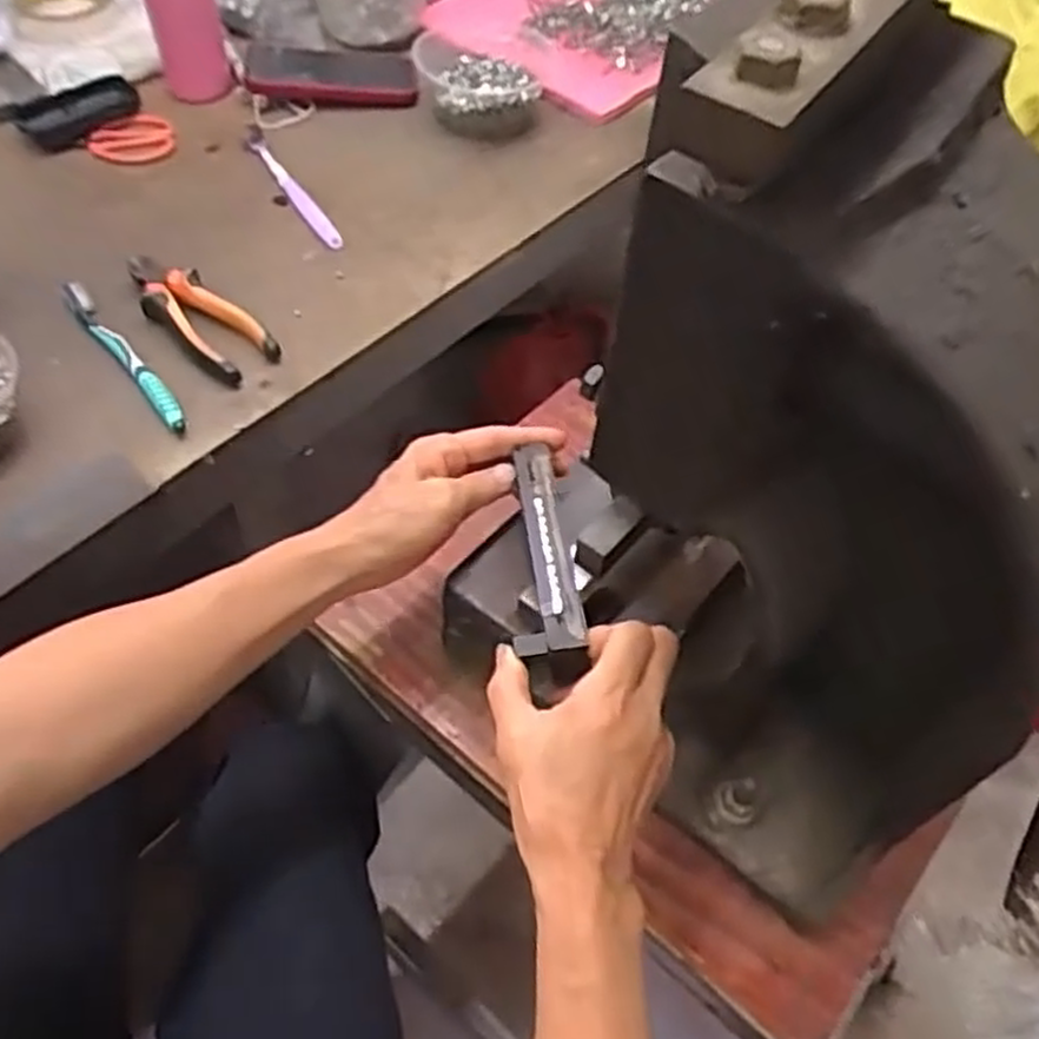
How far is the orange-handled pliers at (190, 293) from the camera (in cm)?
71.1
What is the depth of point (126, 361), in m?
0.676
